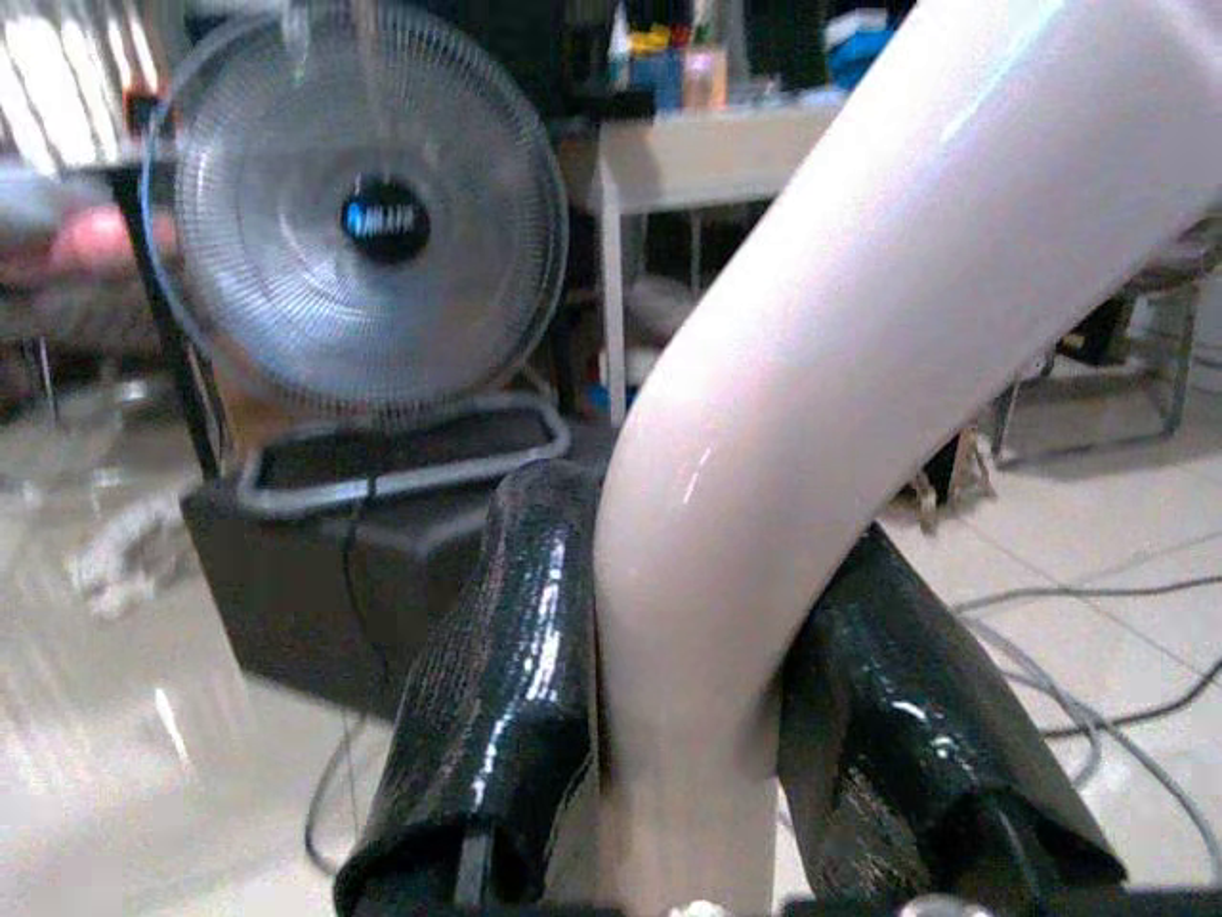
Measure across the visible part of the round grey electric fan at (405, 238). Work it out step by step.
Actual size ~ 44.0 cm
Edges: (159, 278), (567, 213)
Apparent size = sqrt((567 - 159)**2 + (278 - 213)**2) = 413 px
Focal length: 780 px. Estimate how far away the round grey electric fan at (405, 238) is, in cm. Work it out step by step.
Depth = focal length * actual size / apparent size = 780 * 44.0 / 413 = 83.1 cm
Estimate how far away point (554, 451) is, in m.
0.926
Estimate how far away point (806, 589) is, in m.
0.065
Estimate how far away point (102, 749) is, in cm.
95.7
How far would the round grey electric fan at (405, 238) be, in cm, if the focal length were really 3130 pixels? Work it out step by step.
Depth = focal length * actual size / apparent size = 3130 * 44.0 / 413 = 333.5 cm
